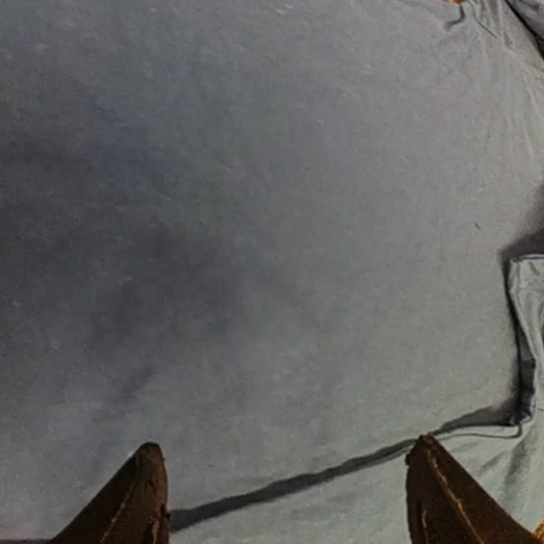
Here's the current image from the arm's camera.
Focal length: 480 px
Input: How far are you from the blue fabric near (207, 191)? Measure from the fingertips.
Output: approx. 10.3 centimetres
